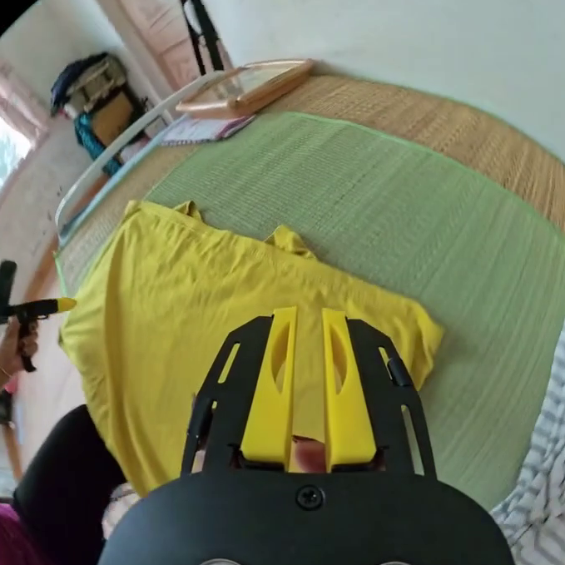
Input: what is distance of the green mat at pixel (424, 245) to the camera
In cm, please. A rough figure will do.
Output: 28
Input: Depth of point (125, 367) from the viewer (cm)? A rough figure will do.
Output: 31
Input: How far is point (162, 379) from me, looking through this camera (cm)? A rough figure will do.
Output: 29
